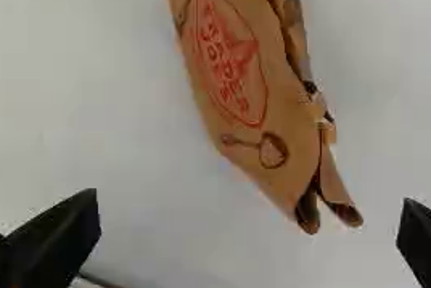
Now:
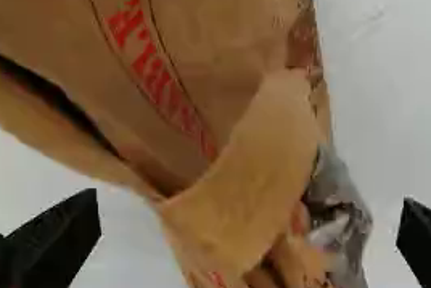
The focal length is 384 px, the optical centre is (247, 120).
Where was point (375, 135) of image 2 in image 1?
[335, 60]
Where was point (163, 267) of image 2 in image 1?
[199, 145]
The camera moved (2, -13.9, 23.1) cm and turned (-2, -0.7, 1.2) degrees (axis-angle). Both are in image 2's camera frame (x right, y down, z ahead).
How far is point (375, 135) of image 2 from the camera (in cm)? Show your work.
In image 1: (335, 60)
Lens distortion: small
With the camera's turn undone = (335, 60) rotated by (2, 0.7, -1.2) degrees = (339, 44)
Shift in y = 44 - 135 = -91 px
Pixels from centre = 44 - 120 = -76 px
Depth = (focal length * move down - pixels from centre * move ahead) / shift = (384 * (-13.9) - (-76) * 23.1) / (-91) = (-5337.6 - (-1755.6)) / (-91) = -3582 / (-91) = 39.4 cm
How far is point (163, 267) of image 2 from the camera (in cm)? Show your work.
In image 1: (199, 145)
Lens distortion: small
With the camera's turn undone = (199, 145) rotated by (2, 0.7, -1.2) degrees = (204, 132)
Shift in y = 132 - 267 = -135 px
Pixels from centre = 132 - 120 = 12 px
Depth = (focal length * move down - pixels from centre * move ahead) / shift = (384 * (-13.9) - 12 * 23.1) / (-135) = (-5337.6 - 277.2) / (-135) = -5614.8 / (-135) = 41.6 cm
